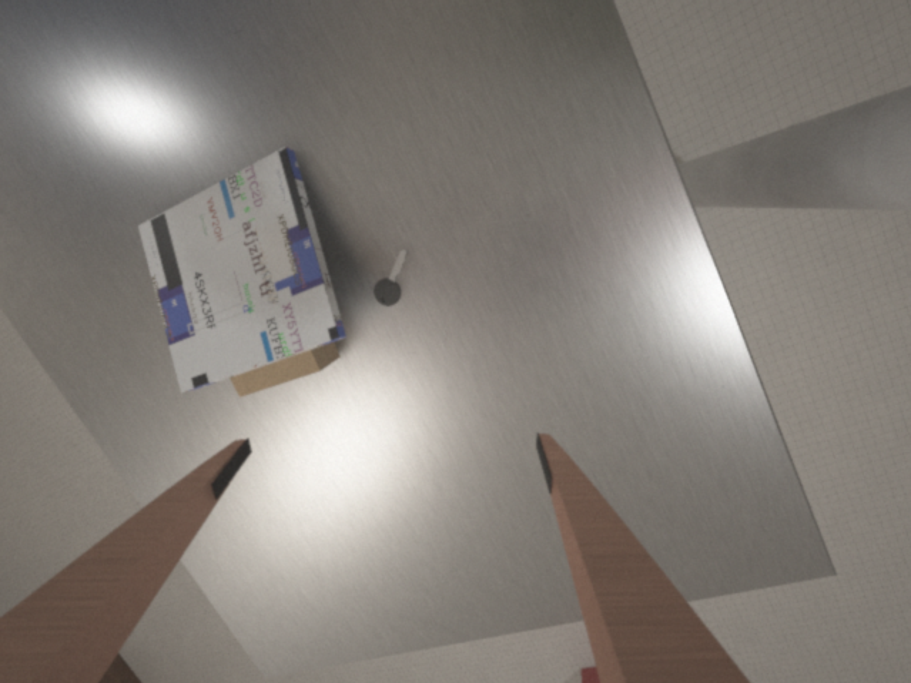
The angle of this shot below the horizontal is 68°.
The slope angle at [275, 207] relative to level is 16°.
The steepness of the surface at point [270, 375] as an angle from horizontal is 0°.
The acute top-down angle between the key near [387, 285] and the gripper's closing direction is 78°.
